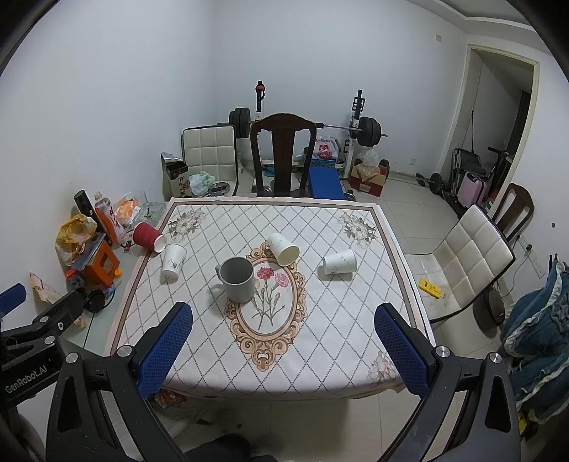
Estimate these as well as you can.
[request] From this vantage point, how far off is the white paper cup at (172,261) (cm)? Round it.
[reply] 58 cm.
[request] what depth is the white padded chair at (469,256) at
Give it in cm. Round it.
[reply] 82 cm.
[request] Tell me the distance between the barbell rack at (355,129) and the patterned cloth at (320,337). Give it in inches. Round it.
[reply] 82 in.
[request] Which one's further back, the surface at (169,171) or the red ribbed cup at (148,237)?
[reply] The surface at (169,171).
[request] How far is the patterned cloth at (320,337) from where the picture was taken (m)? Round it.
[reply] 0.50 m.
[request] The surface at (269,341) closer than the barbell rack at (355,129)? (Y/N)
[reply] Y.
